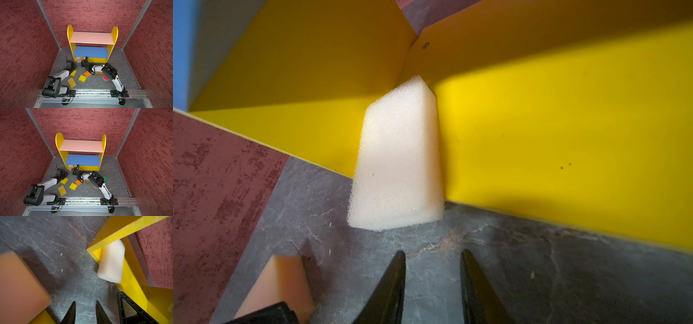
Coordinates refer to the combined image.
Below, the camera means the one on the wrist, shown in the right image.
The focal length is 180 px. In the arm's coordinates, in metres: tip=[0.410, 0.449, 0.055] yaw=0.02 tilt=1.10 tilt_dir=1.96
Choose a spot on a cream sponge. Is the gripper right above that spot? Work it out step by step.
Cream sponge: pixel (398, 157)
Going straight down, the gripper lands at: (452, 262)
Gap right in the picture ≈ -0.024 m
Gap up in the picture ≈ 0.063 m
Picture right, in the arm's axes = (cos(yaw), sin(yaw)) = (cos(0.02), sin(0.02)) = (1.000, 0.020)
Picture up, in the arm's axes = (-sin(yaw), cos(yaw)) = (-0.020, 1.000)
Move = gap right × picture right + gap up × picture up = -0.024 × (1.000, 0.020) + 0.063 × (-0.020, 1.000) = (-0.025, 0.063) m
Goal = tip + move = (0.410, 0.449) + (-0.025, 0.063) = (0.385, 0.512) m
Length of the move = √((-0.025)² + 0.063²) = 0.068 m
Lined up (within 0.02 m)? 0.068 ≥ 0.02, so no
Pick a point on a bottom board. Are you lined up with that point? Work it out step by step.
Bottom board: pixel (538, 125)
Going straight down, the gripper lands at: (452, 262)
Gap right in the picture ≈ 0.067 m
Gap up in the picture ≈ 0.070 m
Picture right, in the arm's axes = (cos(yaw), sin(yaw)) = (cos(0.02), sin(0.02)) = (1.000, 0.020)
Picture up, in the arm's axes = (-sin(yaw), cos(yaw)) = (-0.020, 1.000)
Move = gap right × picture right + gap up × picture up = 0.067 × (1.000, 0.020) + 0.070 × (-0.020, 1.000) = (0.066, 0.071) m
Goal = tip + move = (0.410, 0.449) + (0.066, 0.071) = (0.476, 0.520) m
Length of the move = √(0.066² + 0.071²) = 0.097 m
Lined up (within 0.02 m)? 0.097 ≥ 0.02, so no
